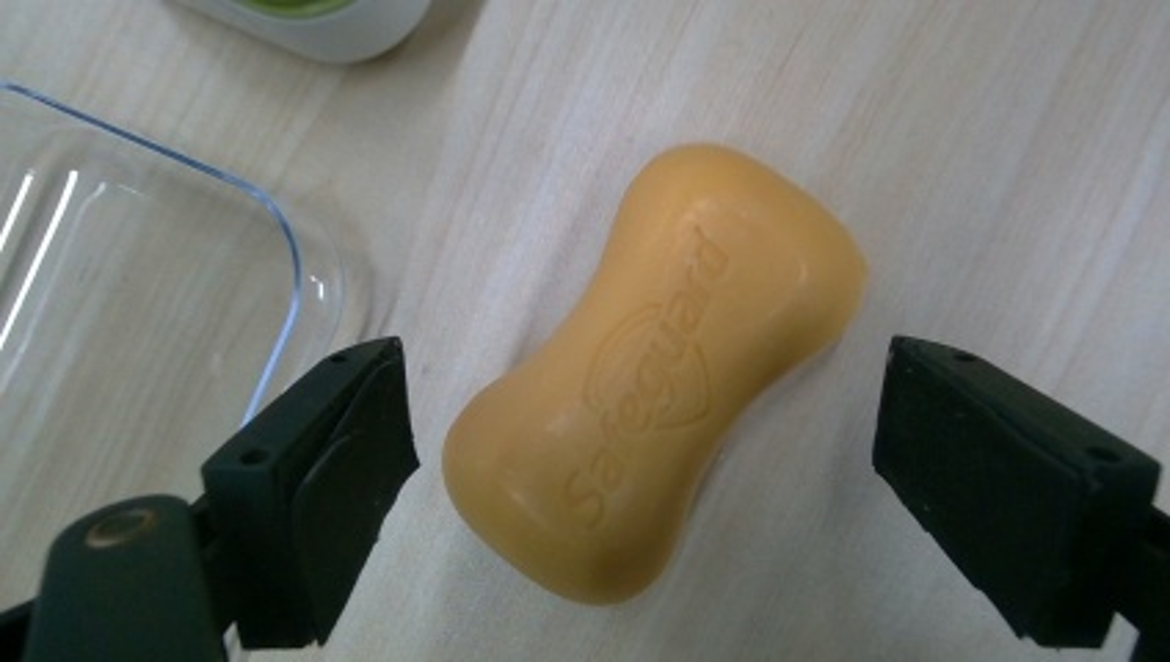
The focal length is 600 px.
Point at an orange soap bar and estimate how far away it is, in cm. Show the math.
Pixel: (721, 296)
Edge pixels: (509, 561), (790, 186)
Size in the image = sqrt((790 - 509)**2 + (561 - 186)**2) = 469 px
Real size ~ 8.9 cm
Distance = focal length * real size / size in the image = 600 * 8.9 / 469 = 11.4 cm
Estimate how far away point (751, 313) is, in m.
0.109
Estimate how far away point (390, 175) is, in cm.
14.5
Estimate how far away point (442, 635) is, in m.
0.140
